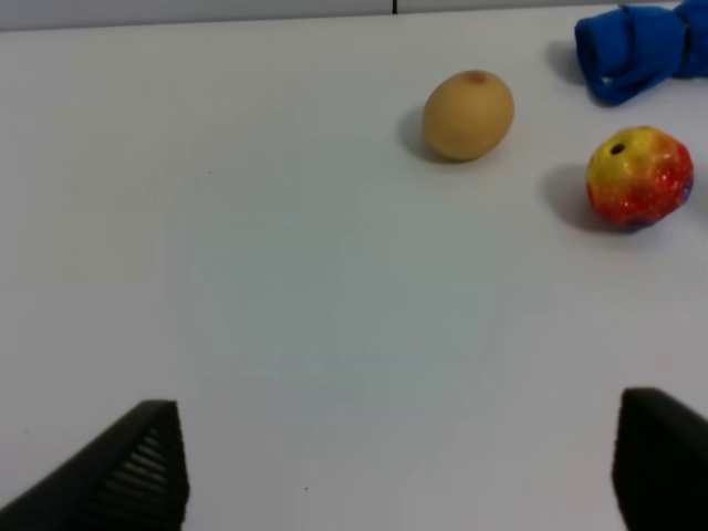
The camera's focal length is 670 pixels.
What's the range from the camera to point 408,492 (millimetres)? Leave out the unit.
371
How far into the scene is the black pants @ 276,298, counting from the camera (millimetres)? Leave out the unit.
not visible
